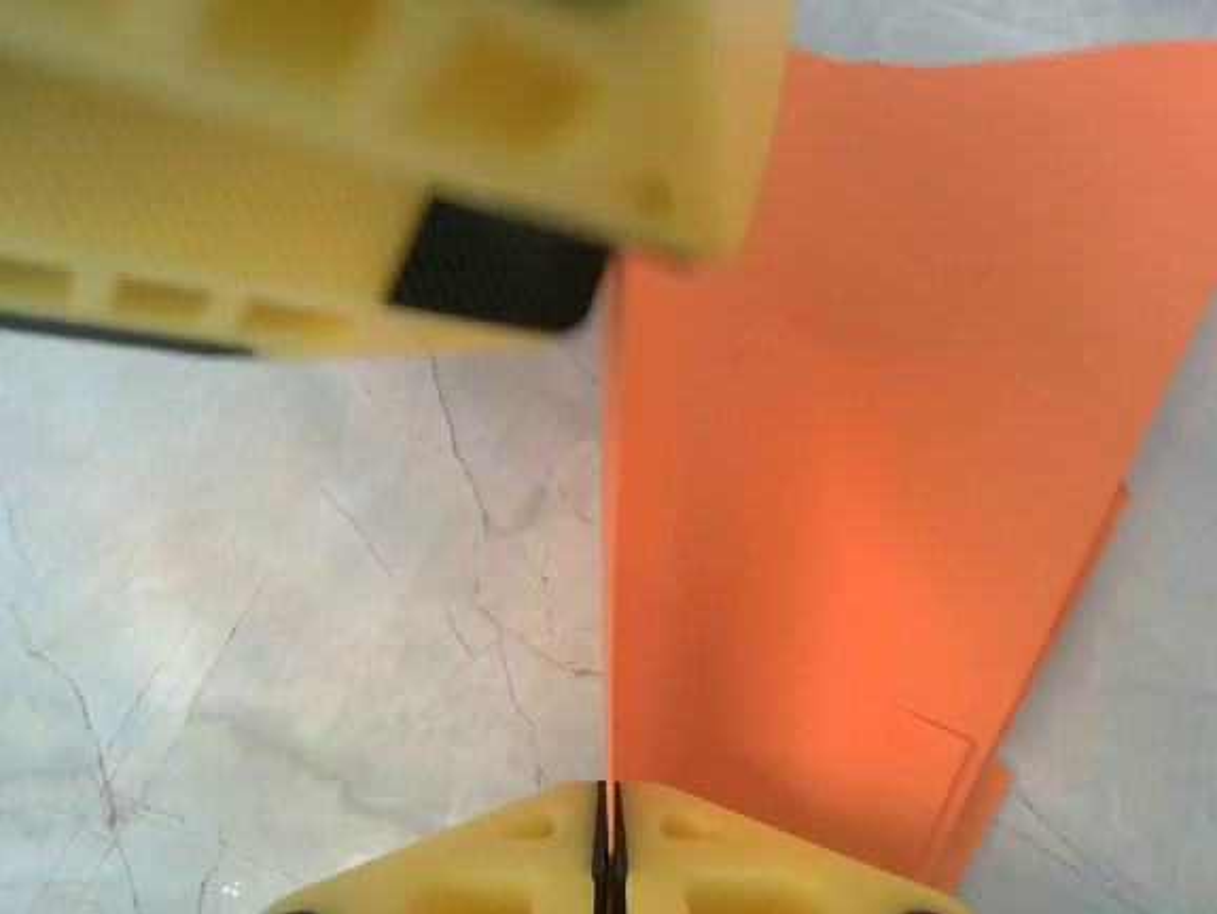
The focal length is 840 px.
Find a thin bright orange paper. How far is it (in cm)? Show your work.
Pixel: (878, 423)
Edge pixels: (623, 273), (1118, 487)
Size in the image = √((1118 − 623)² + (487 − 273)²) = 539 px
Physical size ≈ 7.9 cm
Distance from the camera = focal length × physical size / size in the image = 840 × 7.9 / 539 = 12.3 cm
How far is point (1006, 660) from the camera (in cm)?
9.8
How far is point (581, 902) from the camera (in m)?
0.065
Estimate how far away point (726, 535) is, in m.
0.112
